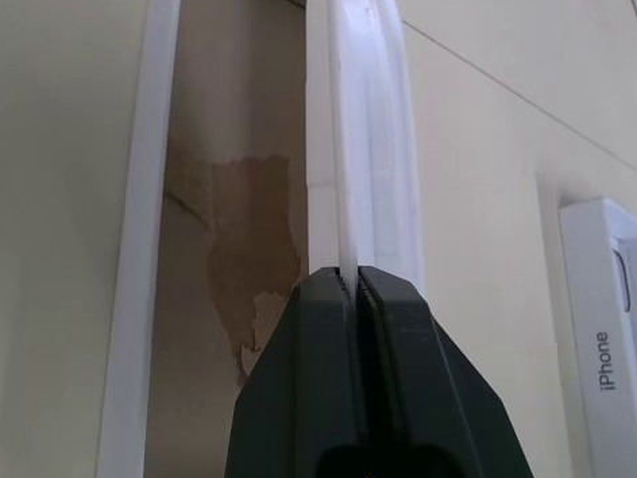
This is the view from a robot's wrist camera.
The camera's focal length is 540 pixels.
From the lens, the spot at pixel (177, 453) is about 11.9 cm away.
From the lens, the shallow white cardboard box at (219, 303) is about 13.3 cm away.
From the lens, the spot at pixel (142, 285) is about 11.7 cm away.
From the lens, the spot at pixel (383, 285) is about 8.3 cm away.
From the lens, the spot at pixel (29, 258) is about 10.5 cm away.
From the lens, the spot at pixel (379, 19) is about 16.9 cm away.
